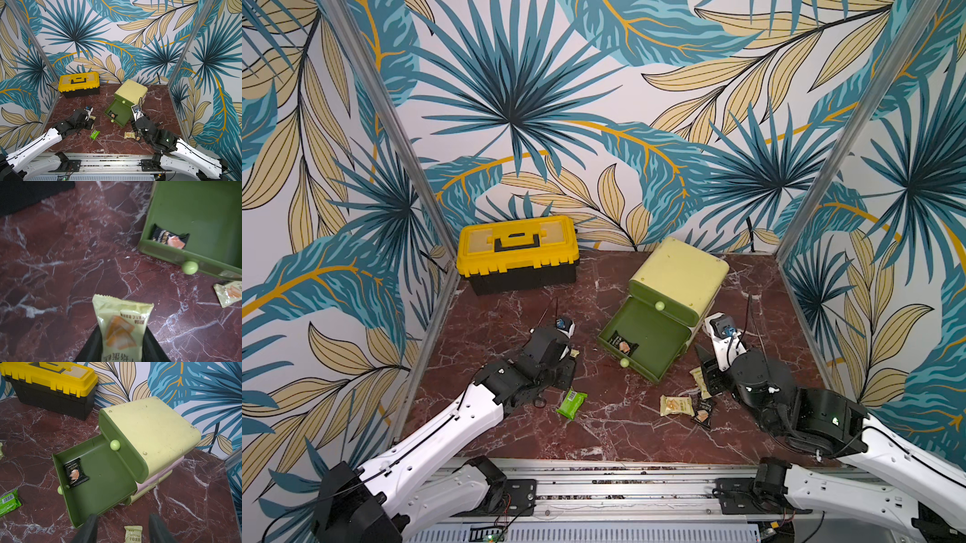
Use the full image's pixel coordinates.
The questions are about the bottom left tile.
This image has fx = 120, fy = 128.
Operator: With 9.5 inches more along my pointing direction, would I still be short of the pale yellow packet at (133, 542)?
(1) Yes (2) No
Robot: 2
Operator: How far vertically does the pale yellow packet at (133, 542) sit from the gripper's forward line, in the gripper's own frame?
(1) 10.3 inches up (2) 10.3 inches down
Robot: 2
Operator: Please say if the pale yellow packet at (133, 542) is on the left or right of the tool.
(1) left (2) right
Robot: 2
